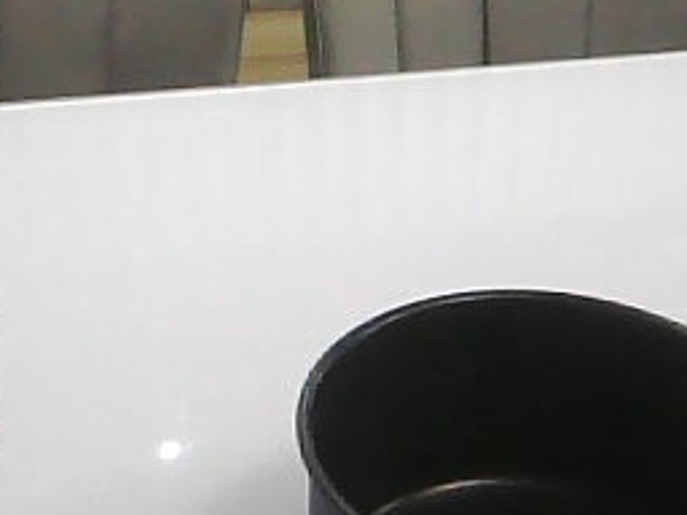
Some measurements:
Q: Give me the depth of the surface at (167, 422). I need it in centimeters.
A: Around 59.3 centimeters.
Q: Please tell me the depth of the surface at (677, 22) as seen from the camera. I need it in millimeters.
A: Depth: 1413 millimeters.
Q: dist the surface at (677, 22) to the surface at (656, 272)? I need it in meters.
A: About 0.761 meters.
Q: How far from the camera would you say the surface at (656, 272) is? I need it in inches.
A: Depth: 28.6 inches.
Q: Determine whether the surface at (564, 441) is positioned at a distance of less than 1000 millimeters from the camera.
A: yes
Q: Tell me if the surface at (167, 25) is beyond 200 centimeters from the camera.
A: no
